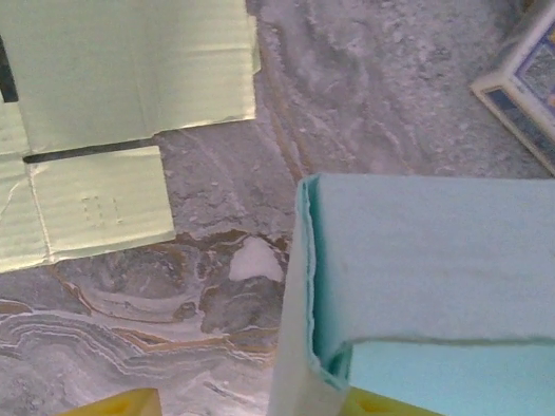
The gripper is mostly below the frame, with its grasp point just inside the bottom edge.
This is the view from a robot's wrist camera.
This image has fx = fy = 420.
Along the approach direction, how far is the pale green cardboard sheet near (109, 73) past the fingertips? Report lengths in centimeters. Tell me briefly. About 7.6 cm.
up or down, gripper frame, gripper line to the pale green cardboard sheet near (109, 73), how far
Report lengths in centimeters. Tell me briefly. Should be 6.7 cm up.
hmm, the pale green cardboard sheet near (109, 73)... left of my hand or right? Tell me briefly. It's left for the pale green cardboard sheet near (109, 73).
